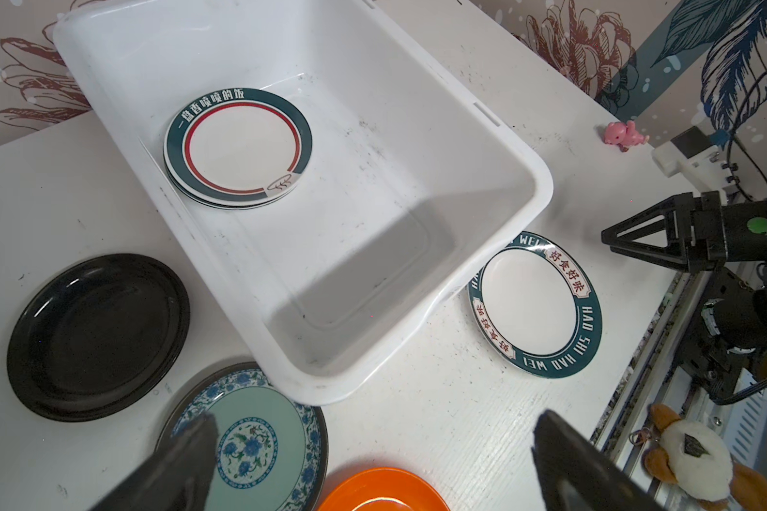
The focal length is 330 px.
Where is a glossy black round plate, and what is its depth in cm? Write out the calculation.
Pixel: (97, 335)
Edge pixels: (50, 281), (146, 393)
Span in pixels = √((146 - 50)² + (393 - 281)²) = 148 px
Physical span ≈ 14.7 cm
Depth = focal length · physical span / span in pixels = 330 · 14.7 / 148 = 32.8 cm
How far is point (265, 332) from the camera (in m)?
0.221
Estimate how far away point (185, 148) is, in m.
0.411
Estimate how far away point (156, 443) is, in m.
0.302
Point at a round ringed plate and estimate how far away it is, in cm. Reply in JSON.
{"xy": [239, 147], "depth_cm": 43.7}
